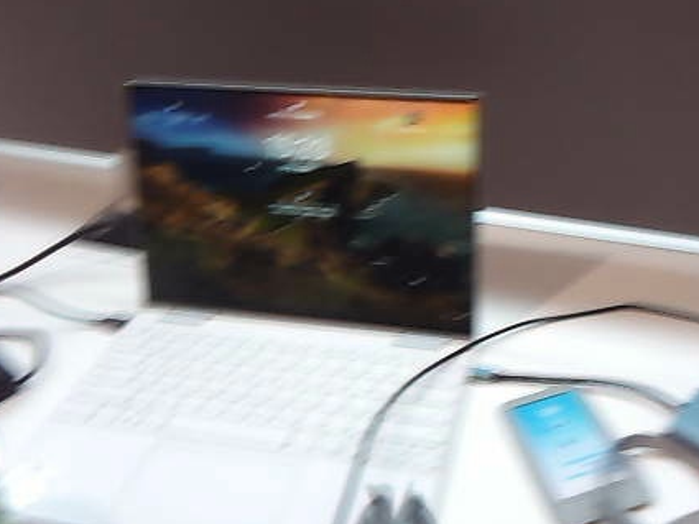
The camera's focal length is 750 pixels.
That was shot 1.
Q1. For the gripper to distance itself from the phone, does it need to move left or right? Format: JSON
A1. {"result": "left"}

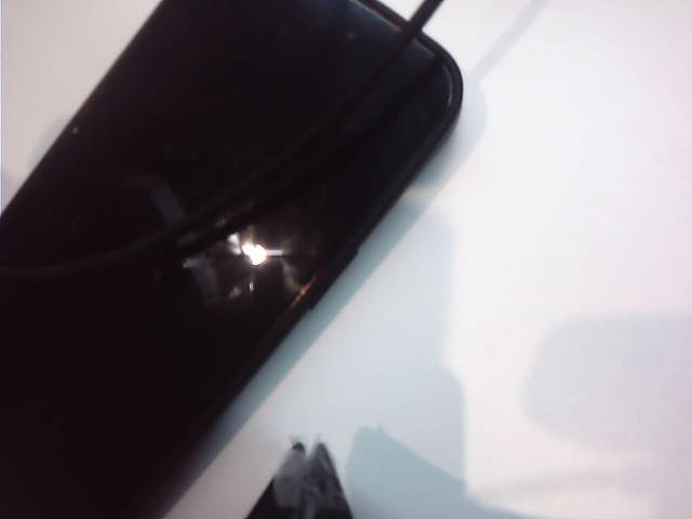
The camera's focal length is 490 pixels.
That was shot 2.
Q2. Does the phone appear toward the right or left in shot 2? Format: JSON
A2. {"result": "left"}

